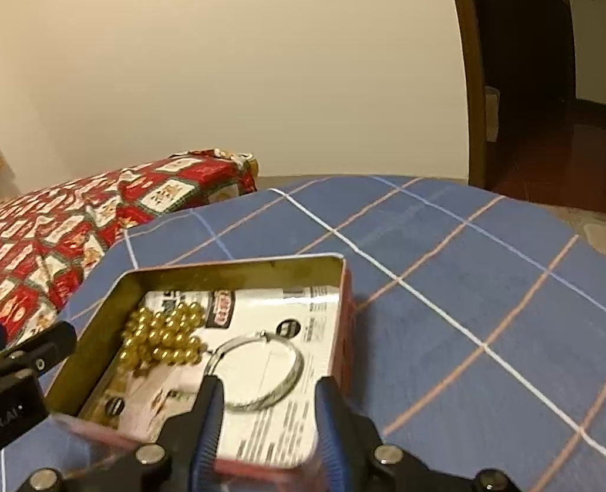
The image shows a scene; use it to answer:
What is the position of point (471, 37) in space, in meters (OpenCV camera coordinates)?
(0.599, -0.744, 1.005)

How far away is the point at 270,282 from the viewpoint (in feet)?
0.91

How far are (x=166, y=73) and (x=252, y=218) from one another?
1.42 m

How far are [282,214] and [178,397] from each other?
0.22 metres

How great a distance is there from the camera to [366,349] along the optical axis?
23.3cm

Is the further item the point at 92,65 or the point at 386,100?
the point at 92,65

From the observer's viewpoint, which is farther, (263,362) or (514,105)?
(514,105)

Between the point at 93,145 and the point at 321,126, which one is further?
the point at 93,145

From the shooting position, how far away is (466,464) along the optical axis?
15.3 cm

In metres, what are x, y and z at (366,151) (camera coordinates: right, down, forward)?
(0.265, -0.393, 1.436)

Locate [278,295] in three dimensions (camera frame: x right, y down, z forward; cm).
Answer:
(-1.9, 3.9, 28.0)

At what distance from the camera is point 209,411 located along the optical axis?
0.09 meters

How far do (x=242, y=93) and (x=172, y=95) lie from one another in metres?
0.36

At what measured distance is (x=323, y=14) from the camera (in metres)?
1.12

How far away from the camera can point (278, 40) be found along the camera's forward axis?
4.040 feet

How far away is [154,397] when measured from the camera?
231mm

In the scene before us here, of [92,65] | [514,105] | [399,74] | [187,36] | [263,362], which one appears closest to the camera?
[263,362]

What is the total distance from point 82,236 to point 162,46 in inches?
50.28

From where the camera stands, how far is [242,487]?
16.8cm

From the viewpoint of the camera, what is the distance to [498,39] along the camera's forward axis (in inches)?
79.16

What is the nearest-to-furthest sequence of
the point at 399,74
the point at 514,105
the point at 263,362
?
the point at 263,362, the point at 399,74, the point at 514,105

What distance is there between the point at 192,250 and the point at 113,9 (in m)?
1.63

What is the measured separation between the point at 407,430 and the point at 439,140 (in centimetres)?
132.7
